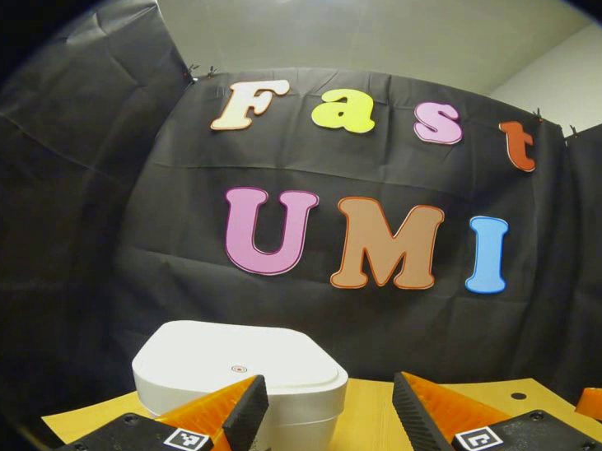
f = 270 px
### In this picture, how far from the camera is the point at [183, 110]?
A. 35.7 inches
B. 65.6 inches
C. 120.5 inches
A

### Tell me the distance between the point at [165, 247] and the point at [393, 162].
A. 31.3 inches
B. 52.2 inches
A

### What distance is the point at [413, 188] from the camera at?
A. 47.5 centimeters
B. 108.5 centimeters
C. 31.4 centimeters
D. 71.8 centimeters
D

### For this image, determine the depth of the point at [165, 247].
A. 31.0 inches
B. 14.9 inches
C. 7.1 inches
A

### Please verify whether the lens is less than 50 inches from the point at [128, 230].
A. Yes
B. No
A

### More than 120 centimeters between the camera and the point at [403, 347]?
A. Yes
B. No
B

